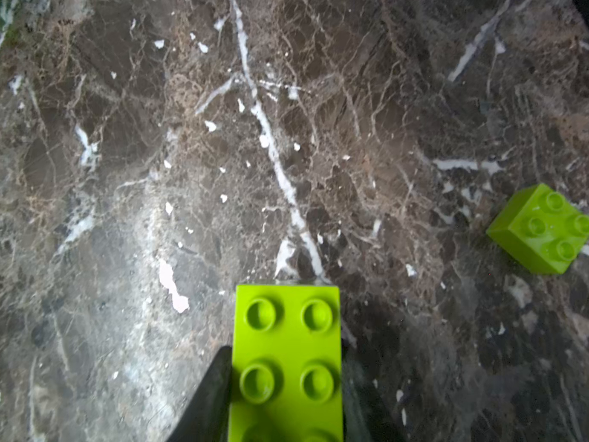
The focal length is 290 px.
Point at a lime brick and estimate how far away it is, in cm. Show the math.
Position in the image: (285, 396)
Edge pixels: (232, 363), (341, 363)
Span in the image = 341 - 232 = 109 px
True span ~ 3.0 cm
Distance = focal length * true span / span in the image = 290 * 3.0 / 109 = 8.0 cm
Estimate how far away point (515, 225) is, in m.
0.147
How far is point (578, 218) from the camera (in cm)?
14.4
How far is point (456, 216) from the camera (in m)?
0.167
